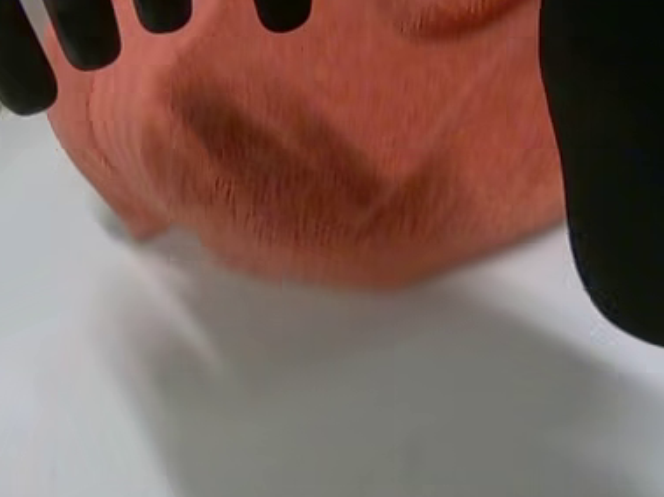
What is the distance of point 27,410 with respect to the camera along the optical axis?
0.22m

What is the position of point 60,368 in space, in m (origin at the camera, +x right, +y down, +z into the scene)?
(-0.094, 0.041, 0.232)

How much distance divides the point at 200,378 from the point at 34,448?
0.06 meters

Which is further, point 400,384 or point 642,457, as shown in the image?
point 400,384

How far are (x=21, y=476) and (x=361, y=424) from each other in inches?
4.45

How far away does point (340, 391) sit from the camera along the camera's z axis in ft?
0.54

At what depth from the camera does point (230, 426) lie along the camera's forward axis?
171mm

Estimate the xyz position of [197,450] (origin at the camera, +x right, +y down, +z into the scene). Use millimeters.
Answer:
(-34, 50, 170)

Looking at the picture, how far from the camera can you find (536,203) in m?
0.18

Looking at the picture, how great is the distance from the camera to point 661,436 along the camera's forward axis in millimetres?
126

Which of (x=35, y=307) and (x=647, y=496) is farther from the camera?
(x=35, y=307)

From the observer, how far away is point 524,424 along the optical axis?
138 mm

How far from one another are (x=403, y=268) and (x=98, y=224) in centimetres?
17.0

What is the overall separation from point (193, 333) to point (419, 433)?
89 mm

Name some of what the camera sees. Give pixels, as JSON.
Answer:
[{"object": "towel", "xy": [370, 111]}]

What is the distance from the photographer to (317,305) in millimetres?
192

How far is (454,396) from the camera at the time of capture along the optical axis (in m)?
0.15

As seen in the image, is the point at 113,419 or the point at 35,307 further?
the point at 35,307
